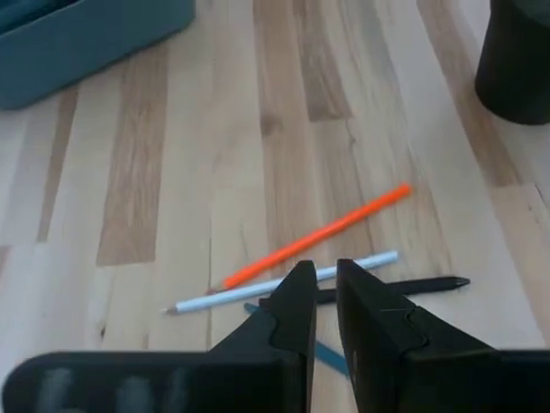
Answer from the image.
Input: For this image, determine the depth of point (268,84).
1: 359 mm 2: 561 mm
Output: 1
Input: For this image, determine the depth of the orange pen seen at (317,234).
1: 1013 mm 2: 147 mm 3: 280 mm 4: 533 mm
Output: 3
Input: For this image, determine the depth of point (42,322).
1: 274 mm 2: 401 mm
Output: 1
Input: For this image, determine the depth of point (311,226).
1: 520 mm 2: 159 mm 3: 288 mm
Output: 3
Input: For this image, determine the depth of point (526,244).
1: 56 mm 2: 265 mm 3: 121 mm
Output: 2
